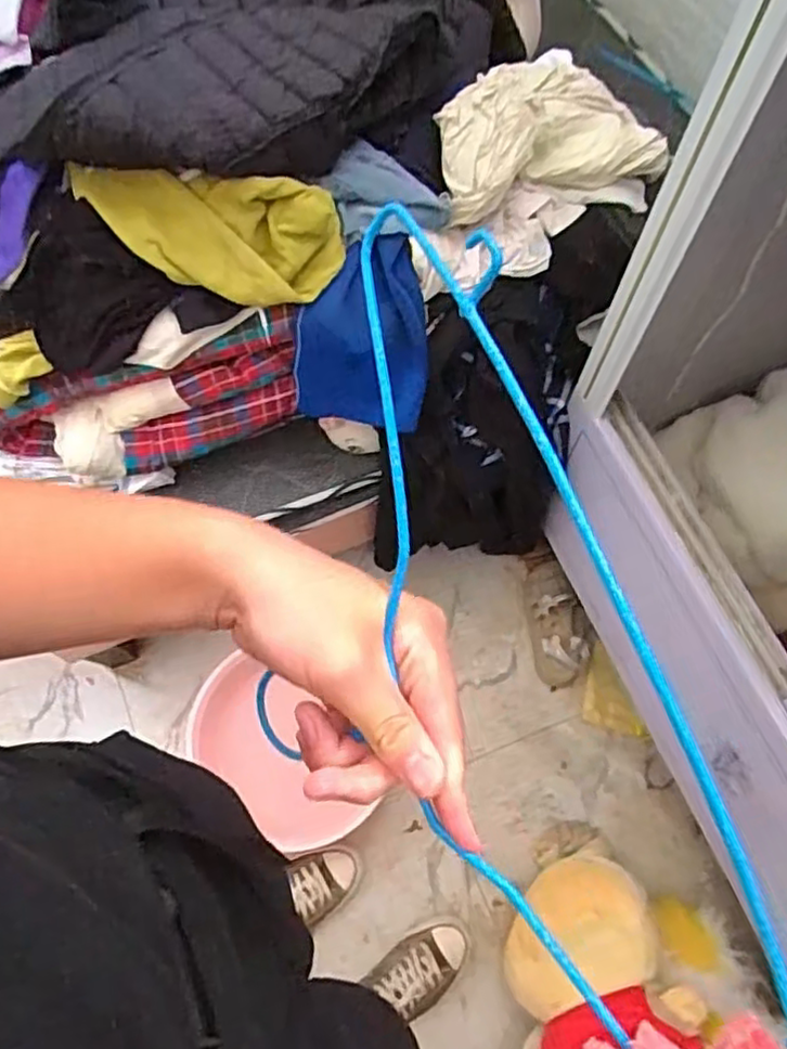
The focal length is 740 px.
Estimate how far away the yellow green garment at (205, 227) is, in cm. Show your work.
Edge pixels: (72, 194), (337, 211)
True size ≈ 33.6 cm
Size in pixels = √((337 − 72)² + (211 − 194)²) = 266 px
Depth = focal length × true size ÷ size in pixels = 740 × 33.6 ÷ 266 = 93.5 cm
